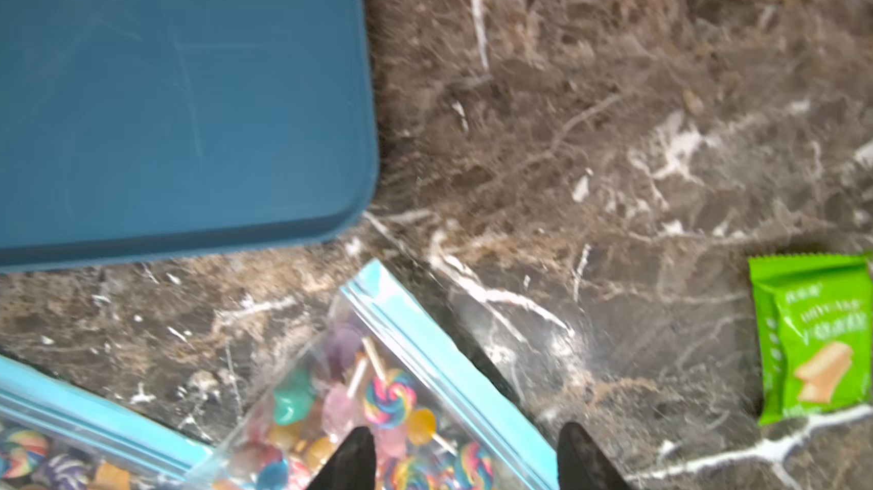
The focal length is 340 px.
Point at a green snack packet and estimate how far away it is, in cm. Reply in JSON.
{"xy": [814, 336], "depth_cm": 15.5}
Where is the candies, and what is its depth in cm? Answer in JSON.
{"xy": [389, 400], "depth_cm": 16.9}
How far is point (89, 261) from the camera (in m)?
0.157
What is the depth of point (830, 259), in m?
0.154
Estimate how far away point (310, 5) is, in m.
0.146
